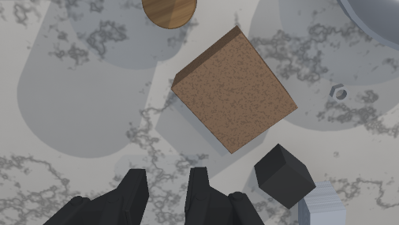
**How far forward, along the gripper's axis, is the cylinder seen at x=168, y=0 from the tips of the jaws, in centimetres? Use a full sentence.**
Depth-wise, along the approach, the cylinder seen at x=168, y=0 lies in front of the fingers by 7.7 cm.

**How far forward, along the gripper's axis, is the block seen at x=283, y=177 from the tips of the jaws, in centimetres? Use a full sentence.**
Depth-wise, along the approach, the block seen at x=283, y=177 lies in front of the fingers by 7.0 cm.

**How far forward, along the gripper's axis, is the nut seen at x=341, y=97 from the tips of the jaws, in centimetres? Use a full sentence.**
Depth-wise, along the approach, the nut seen at x=341, y=97 lies in front of the fingers by 9.8 cm.

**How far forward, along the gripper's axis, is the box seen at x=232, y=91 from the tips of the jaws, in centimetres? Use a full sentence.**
Depth-wise, along the approach, the box seen at x=232, y=91 lies in front of the fingers by 6.5 cm.

